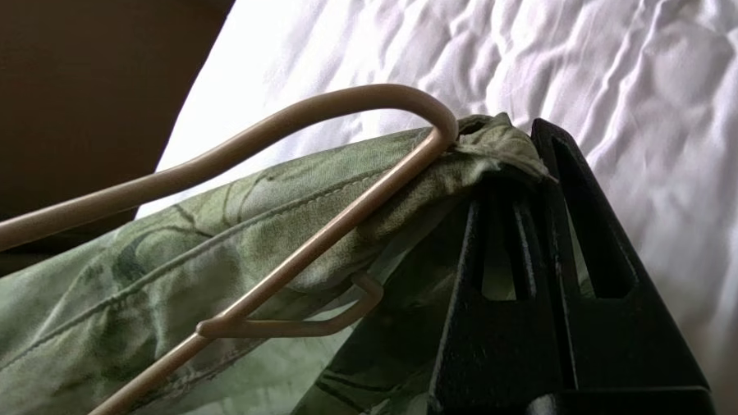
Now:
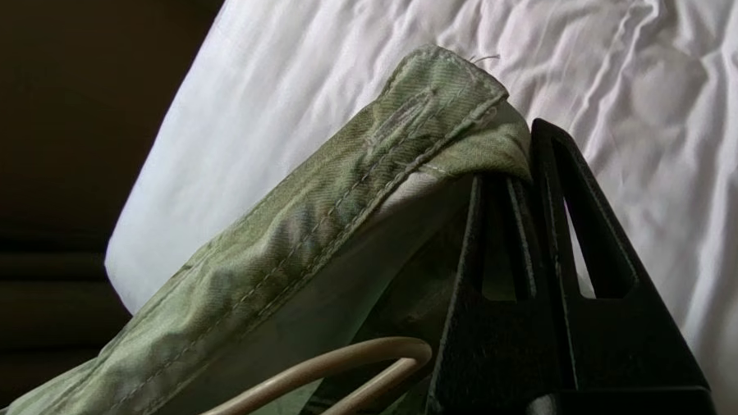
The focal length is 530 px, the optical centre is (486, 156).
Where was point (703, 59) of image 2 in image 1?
[729, 34]
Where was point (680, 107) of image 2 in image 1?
[705, 84]
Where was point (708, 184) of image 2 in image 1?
[737, 165]
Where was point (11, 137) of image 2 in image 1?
[34, 141]
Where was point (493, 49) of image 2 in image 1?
[508, 33]
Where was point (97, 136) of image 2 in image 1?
[116, 139]
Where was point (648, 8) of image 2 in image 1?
out of view
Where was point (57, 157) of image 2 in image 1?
[77, 161]
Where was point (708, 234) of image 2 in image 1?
out of view
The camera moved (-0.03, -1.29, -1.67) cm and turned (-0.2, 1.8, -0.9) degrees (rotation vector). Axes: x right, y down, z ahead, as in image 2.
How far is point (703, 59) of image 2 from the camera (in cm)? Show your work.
In image 1: (729, 34)
Lens distortion: small
Without the rotation = (729, 34) rotated by (0.2, -1.8, 0.9) degrees = (711, 37)
Shift in y = 37 - 59 = -22 px
Pixels from centre = 37 - 156 = -119 px
Depth = (focal length * move down - pixels from centre * move ahead) / shift = (530 * (-1.29) - (-119) * (-1.67)) / (-22) = (-683.7 - 198.73) / (-22) = -882.43 / (-22) = 40.1 cm
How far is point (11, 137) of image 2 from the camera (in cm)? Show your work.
In image 1: (34, 141)
Lens distortion: small
Without the rotation = (34, 141) rotated by (0.2, -1.8, 0.9) degrees = (5, 131)
Shift in x = 5 - 11 = -6 px, too small to triangulate
Estimated depth ≈ 117.2 cm
